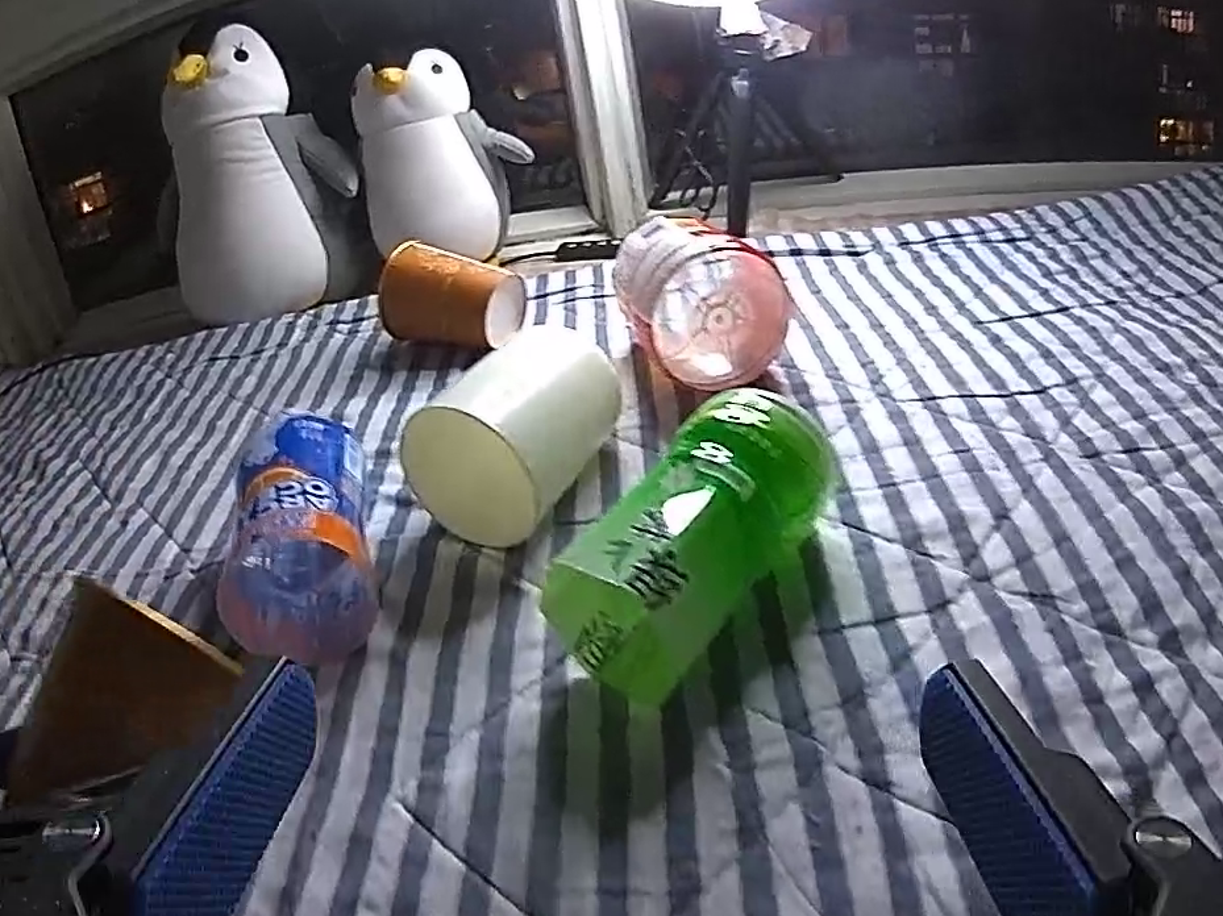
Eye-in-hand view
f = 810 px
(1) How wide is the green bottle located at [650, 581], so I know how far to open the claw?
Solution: About 5.4 cm.
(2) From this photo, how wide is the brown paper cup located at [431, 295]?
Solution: About 5.9 cm.
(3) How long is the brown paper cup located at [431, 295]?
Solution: About 10.3 cm.
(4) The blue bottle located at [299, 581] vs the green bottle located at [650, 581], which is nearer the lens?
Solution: The green bottle.
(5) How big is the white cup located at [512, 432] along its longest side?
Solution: About 11.4 cm.
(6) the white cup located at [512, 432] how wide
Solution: About 7.0 cm.
